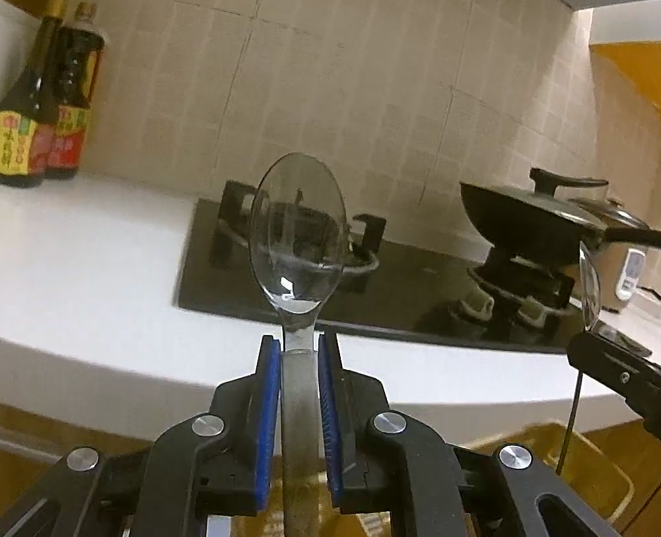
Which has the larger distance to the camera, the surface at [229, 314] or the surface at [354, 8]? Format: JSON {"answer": "surface at [354, 8]"}
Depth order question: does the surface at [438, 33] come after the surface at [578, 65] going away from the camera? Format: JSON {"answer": false}
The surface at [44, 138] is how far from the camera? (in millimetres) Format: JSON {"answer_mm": 430}
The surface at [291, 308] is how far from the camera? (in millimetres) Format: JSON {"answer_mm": 139}
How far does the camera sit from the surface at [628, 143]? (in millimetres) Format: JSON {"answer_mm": 1027}
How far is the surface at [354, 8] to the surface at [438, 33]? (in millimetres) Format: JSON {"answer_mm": 198}
